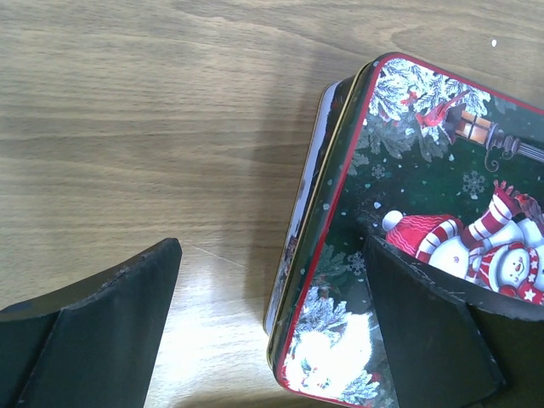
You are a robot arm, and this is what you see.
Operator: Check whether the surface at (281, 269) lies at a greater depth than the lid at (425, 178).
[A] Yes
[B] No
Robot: [A] Yes
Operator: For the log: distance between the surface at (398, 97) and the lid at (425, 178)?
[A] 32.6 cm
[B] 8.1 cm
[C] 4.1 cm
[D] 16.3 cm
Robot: [C] 4.1 cm
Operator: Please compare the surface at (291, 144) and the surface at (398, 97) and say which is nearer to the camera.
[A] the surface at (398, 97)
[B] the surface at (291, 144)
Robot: [A] the surface at (398, 97)
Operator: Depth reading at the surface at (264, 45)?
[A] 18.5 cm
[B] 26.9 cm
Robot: [A] 18.5 cm
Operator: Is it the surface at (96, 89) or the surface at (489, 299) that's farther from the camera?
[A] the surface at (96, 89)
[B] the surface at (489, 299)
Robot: [A] the surface at (96, 89)
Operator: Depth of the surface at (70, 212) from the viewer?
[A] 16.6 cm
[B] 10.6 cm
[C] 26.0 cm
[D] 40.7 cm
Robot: [A] 16.6 cm
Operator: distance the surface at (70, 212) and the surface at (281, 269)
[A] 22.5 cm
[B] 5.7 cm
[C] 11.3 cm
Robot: [C] 11.3 cm
